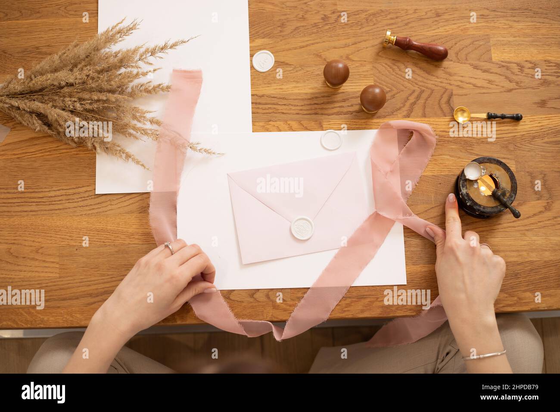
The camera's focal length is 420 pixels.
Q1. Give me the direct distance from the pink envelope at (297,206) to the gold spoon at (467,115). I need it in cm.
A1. 26.1 cm

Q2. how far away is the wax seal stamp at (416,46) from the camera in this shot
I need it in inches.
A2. 22.5 in

